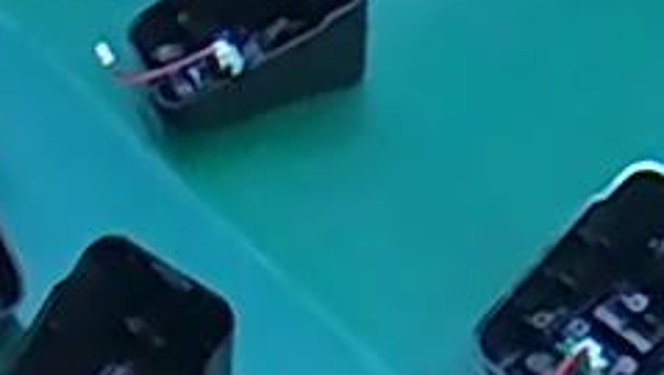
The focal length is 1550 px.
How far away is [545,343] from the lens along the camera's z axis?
0.39 meters

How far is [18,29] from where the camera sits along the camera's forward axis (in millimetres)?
478

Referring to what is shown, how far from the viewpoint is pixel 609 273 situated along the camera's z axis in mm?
401

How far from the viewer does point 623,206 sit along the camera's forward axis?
403 millimetres

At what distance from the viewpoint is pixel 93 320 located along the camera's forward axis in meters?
0.36

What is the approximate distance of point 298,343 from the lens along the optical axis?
414 millimetres

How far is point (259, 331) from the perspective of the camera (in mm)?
409

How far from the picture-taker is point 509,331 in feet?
1.30

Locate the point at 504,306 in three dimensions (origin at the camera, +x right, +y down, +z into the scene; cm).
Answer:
(4.3, 3.0, 39.5)

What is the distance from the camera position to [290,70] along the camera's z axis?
1.483 feet

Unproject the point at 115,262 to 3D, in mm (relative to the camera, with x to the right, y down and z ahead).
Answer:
(-51, 18, 365)

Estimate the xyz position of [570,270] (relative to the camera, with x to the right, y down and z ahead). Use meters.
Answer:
(0.061, 0.021, 0.400)
